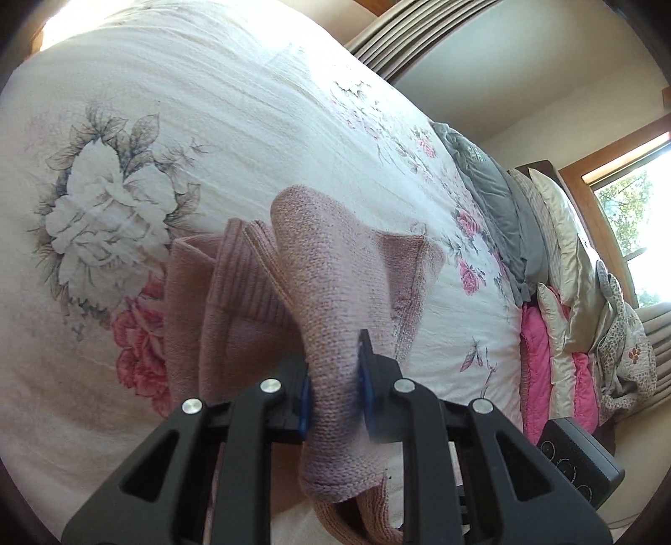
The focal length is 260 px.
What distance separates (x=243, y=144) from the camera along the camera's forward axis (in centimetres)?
25.8

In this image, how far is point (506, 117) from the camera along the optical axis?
1.38m

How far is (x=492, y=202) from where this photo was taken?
86.1 cm

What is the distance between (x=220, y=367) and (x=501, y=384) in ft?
2.35

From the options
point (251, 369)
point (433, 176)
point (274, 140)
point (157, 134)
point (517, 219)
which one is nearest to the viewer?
point (251, 369)

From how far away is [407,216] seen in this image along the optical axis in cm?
47.2

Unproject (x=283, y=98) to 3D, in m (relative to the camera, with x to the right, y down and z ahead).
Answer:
(-0.086, -0.282, 0.335)

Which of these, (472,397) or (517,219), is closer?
(472,397)

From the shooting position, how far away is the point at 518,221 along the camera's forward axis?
0.85 m

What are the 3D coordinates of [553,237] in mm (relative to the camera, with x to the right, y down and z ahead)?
(900, -156, 784)

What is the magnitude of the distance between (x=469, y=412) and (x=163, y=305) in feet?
0.70

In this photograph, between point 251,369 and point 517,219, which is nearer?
point 251,369

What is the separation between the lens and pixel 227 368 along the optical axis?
15.4 cm

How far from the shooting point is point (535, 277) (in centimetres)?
76.7

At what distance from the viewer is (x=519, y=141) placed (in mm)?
1372

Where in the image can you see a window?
(628, 201)

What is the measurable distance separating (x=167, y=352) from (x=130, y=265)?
0.07 m

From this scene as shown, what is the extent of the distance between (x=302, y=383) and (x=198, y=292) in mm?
133

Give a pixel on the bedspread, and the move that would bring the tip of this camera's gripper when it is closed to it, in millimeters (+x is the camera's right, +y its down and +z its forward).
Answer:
[210, 105], offset (-154, -241, 103)
